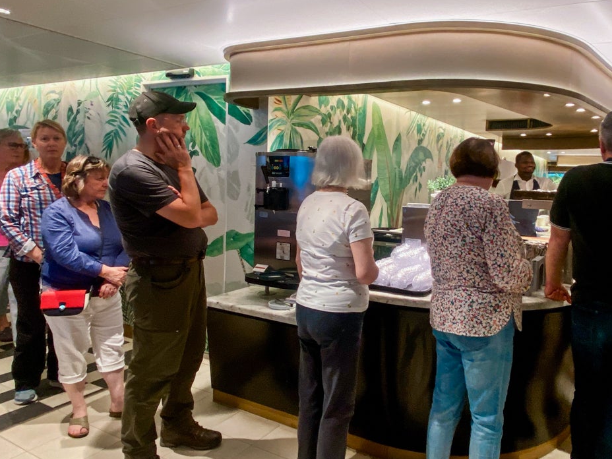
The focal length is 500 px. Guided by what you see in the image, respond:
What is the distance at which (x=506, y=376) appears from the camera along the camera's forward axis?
198 centimetres

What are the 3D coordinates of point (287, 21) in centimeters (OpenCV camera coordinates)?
(-11, -138, 349)

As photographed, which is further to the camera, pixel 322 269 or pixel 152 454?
pixel 152 454

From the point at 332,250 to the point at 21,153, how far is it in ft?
9.33

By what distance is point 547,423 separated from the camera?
2603 mm

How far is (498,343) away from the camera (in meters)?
1.92

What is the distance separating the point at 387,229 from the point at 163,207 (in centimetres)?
396

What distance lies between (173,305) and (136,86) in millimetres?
3368

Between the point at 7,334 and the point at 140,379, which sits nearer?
the point at 140,379

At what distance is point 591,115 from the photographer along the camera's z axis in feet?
13.8

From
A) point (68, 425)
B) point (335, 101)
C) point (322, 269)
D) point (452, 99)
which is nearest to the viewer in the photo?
point (322, 269)

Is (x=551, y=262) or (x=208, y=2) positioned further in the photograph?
(x=208, y=2)

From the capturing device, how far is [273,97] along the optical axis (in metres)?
4.25

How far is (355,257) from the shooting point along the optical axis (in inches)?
78.4

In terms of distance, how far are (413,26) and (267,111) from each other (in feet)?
4.76

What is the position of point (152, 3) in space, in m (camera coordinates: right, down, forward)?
(-0.90, -1.34, 3.21)

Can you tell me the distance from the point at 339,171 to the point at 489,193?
601mm

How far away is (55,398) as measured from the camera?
3.47 metres

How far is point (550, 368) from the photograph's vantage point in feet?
8.28

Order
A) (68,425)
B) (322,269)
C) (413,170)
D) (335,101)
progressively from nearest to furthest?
(322,269) < (68,425) < (335,101) < (413,170)

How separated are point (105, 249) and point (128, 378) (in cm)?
87

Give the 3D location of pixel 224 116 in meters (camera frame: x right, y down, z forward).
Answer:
(-0.69, -0.97, 4.54)

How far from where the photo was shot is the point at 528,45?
11.2 feet
